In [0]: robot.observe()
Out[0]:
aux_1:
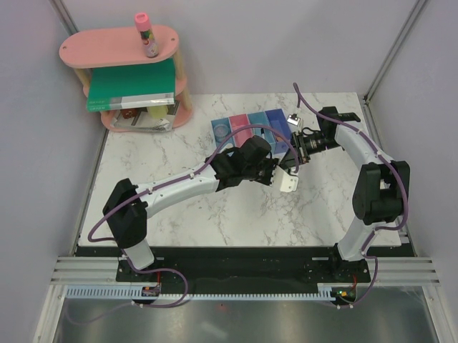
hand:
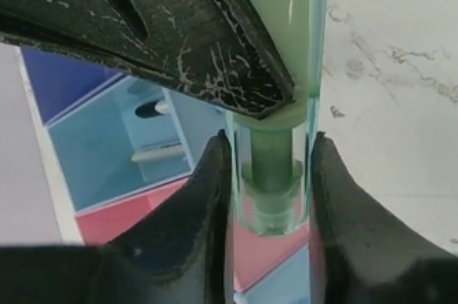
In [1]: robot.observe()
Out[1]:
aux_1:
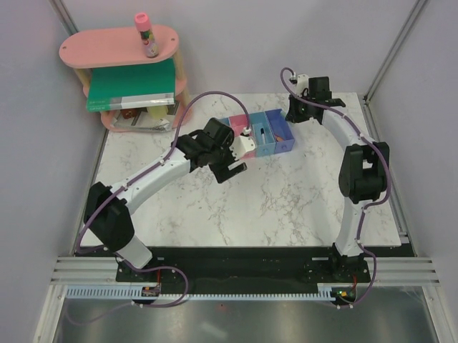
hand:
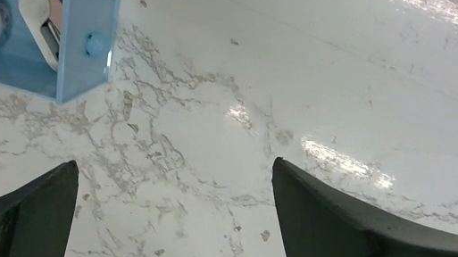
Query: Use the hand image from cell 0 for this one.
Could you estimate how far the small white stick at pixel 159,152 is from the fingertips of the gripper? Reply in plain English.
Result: Something like 12.8 inches.
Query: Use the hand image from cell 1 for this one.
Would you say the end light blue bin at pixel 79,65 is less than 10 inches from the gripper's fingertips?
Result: Yes.
